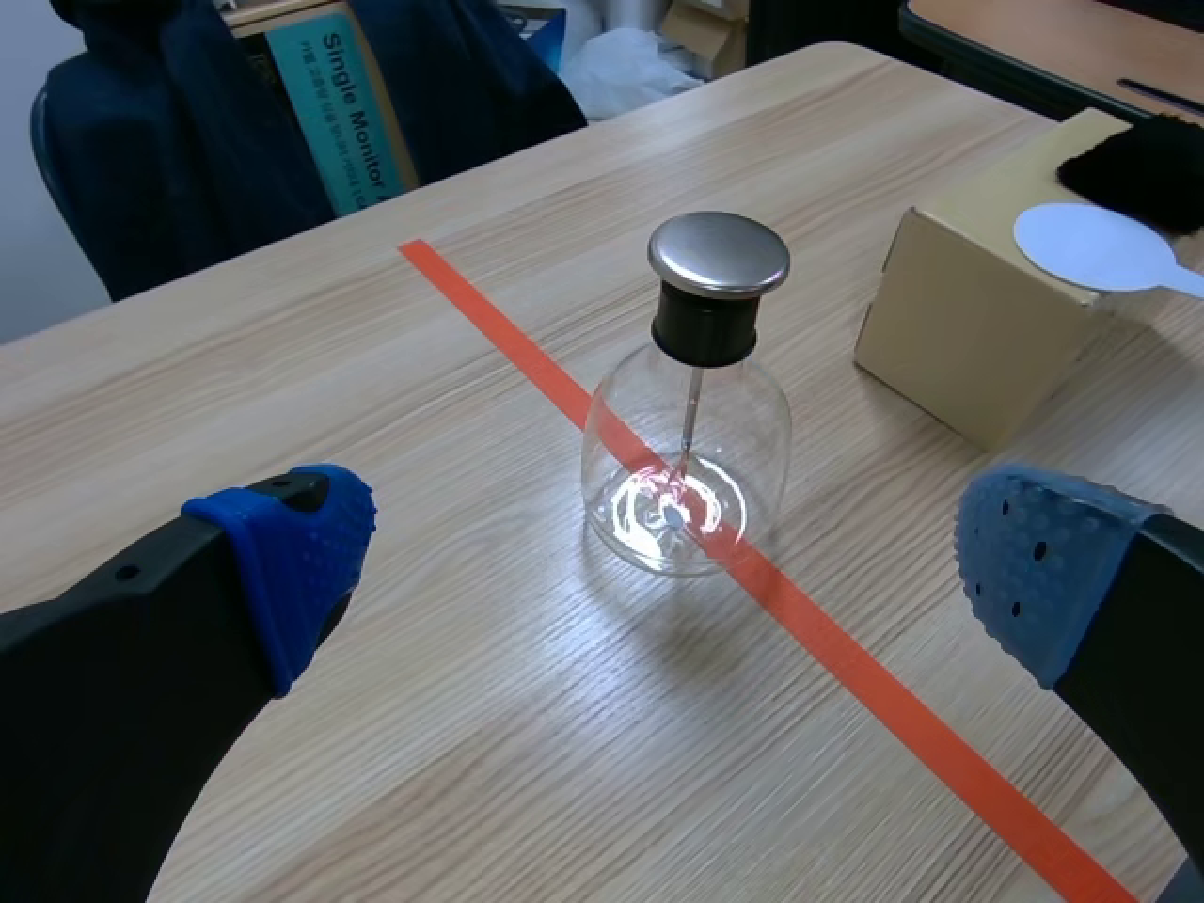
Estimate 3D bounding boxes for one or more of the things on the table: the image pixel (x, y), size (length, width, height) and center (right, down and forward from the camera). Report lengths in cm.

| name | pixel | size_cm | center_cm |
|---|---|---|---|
| clear glass bottle | [687, 443] | [8.3, 5.7, 15.6] | [3.5, -0.9, 30.6] |

